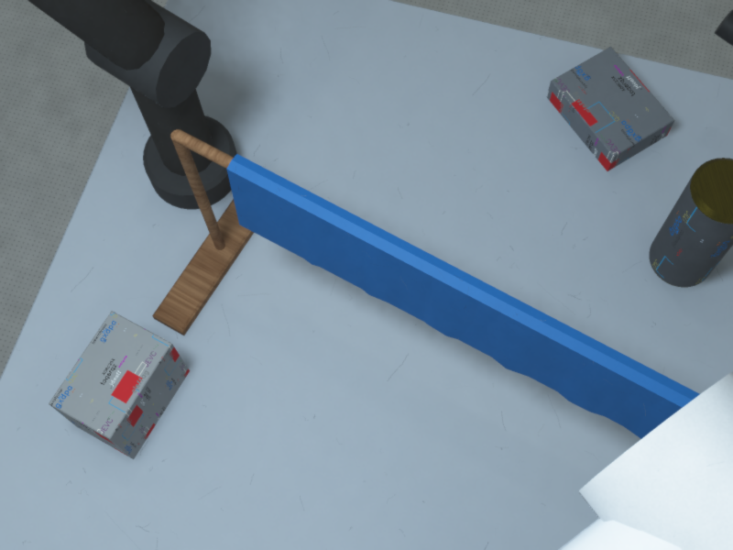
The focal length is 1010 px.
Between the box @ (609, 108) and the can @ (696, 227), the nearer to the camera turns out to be the can.
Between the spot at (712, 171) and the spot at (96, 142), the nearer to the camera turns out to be the spot at (712, 171).
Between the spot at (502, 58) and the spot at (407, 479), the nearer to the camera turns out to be the spot at (407, 479).
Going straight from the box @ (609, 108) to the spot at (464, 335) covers 0.299m.
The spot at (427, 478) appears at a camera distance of 0.787m.
